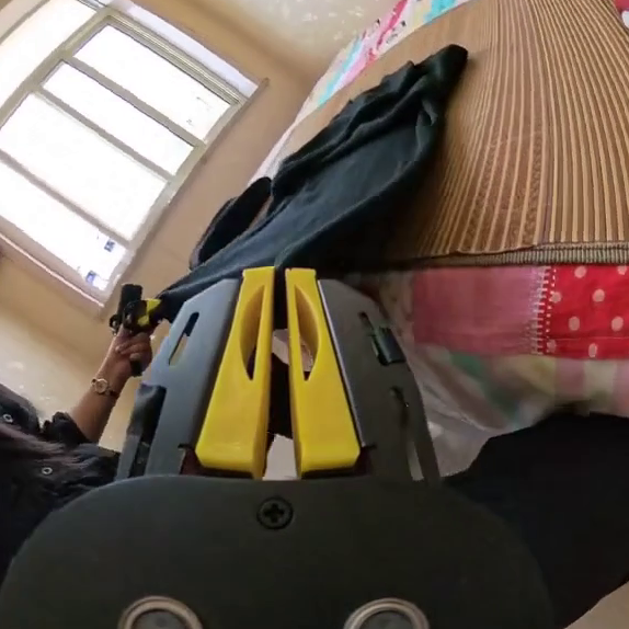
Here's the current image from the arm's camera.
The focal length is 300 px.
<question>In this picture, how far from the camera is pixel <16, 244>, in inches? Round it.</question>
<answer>46in</answer>
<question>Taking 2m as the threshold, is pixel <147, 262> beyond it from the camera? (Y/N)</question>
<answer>N</answer>
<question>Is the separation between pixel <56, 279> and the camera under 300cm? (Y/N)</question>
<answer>Y</answer>
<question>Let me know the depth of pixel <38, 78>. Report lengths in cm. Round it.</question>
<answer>105cm</answer>
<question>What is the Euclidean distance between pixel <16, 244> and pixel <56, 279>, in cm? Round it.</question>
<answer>37cm</answer>
